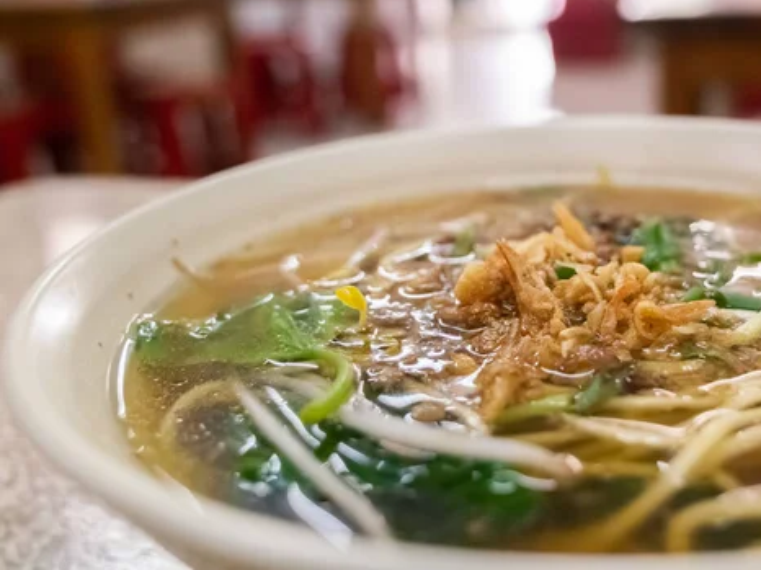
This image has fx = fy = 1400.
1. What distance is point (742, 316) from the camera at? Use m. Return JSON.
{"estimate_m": 1.43}
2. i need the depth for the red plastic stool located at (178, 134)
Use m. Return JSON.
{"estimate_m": 3.75}
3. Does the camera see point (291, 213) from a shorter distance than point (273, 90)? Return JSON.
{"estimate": true}
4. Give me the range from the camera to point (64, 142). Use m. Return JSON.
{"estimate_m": 3.65}
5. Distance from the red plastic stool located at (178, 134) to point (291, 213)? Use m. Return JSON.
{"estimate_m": 2.25}
